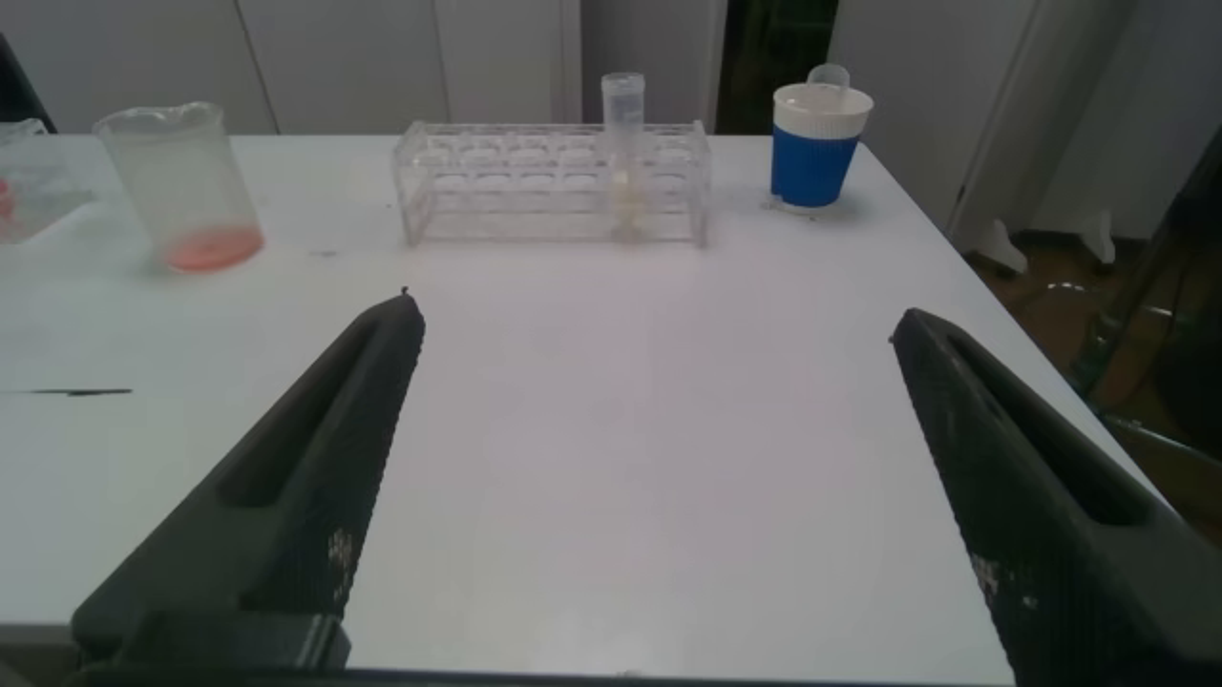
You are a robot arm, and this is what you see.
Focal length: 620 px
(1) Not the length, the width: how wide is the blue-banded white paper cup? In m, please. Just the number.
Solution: 0.064
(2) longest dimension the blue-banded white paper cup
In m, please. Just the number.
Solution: 0.114
